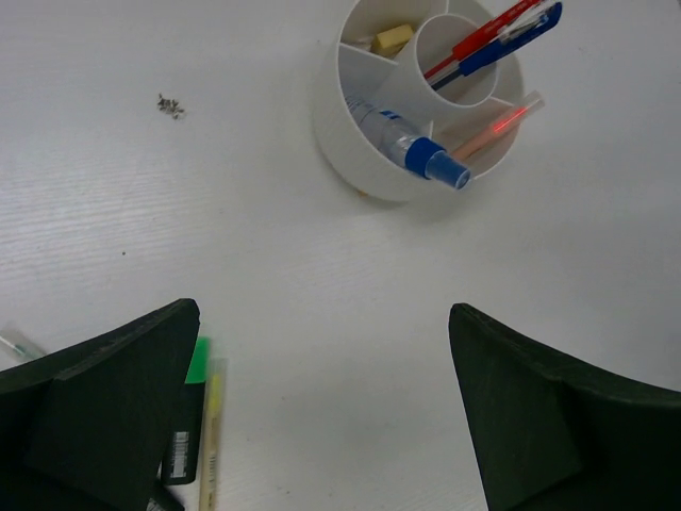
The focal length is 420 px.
1. Gripper needs to go left or right to reach the blue pen?
Right.
2. tool tip to the green cap, distance please
The green cap is 19 cm away.
3. How deep is the blue pen relative to the fingertips, in the gripper's pointing direction?
Around 19 cm to go.
